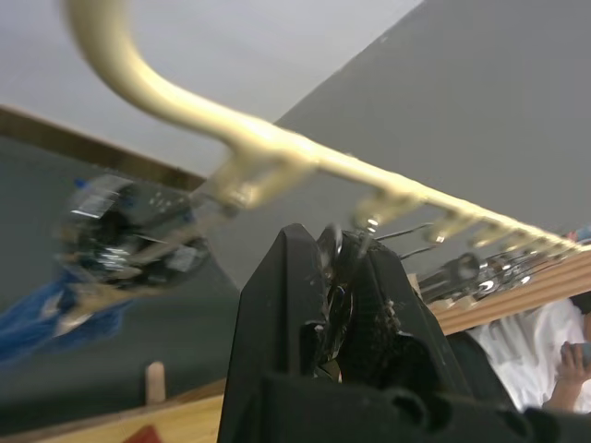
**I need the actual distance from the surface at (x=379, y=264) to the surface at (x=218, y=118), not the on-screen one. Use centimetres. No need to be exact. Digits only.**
5

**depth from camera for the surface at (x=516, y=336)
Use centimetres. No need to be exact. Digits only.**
124

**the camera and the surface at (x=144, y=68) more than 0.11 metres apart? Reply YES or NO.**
NO

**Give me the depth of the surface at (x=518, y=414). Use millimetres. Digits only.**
52

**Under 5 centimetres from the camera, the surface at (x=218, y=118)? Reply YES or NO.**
NO

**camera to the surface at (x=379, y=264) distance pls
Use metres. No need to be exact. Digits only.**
0.08

